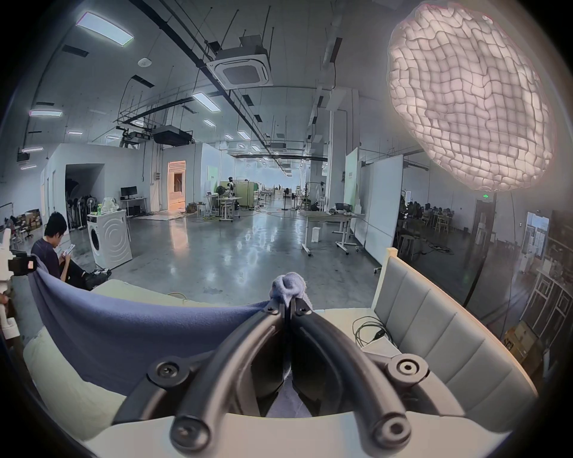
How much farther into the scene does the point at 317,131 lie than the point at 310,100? Estimated 3.6 ft.
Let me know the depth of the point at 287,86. I'd estimate 15.1 ft.
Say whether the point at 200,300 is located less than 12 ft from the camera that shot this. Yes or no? yes
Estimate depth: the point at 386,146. It's roughly 17.8 ft from the lens.
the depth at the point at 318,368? The point at 318,368 sits about 0.2 ft away.
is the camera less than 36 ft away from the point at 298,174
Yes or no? yes
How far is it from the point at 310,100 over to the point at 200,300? My estimate is 23.1 ft.
